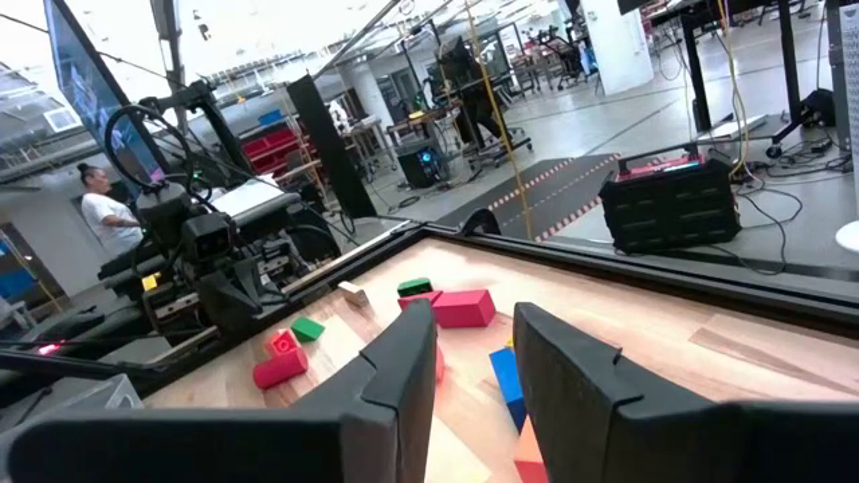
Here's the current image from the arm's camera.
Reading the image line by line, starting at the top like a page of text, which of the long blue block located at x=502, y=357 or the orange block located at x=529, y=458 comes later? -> the orange block
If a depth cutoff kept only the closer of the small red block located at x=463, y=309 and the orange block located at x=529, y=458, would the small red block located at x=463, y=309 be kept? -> no
